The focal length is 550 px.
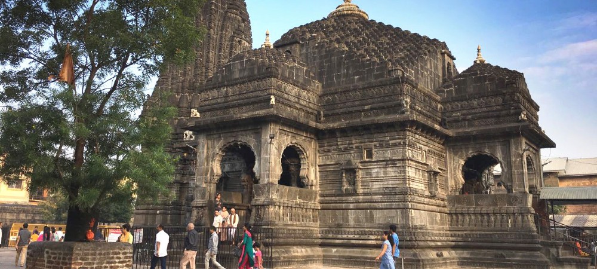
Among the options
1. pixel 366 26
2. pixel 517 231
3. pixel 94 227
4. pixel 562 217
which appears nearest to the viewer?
pixel 94 227

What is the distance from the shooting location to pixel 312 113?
22766 millimetres

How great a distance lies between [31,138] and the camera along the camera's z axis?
1271cm

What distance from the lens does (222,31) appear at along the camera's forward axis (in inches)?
1334

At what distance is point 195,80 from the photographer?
3244cm

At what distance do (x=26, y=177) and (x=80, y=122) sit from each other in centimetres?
198

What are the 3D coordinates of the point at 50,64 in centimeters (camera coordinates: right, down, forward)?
(-642, -180, 1423)

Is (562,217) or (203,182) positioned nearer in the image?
(203,182)

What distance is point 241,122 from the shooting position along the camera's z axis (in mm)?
21031

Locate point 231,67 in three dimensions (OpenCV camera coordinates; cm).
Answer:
(-273, -276, 2256)

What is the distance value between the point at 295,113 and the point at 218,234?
5.94 meters

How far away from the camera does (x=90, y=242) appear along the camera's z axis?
42.6 feet

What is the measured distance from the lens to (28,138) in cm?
1266

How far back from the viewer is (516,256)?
20328 mm

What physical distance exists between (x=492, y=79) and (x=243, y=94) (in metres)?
10.4

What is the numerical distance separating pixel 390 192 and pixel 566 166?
1536 inches

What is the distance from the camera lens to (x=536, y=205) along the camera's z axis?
75.0ft

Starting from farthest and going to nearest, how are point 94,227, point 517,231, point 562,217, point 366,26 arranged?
1. point 562,217
2. point 366,26
3. point 517,231
4. point 94,227

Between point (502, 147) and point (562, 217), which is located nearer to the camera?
point (502, 147)

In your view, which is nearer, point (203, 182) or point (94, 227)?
point (94, 227)

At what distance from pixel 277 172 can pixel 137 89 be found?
7252mm

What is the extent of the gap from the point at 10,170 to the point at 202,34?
6.04 meters

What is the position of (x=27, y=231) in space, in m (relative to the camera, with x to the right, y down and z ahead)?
(-10.05, 3.60, 20.39)
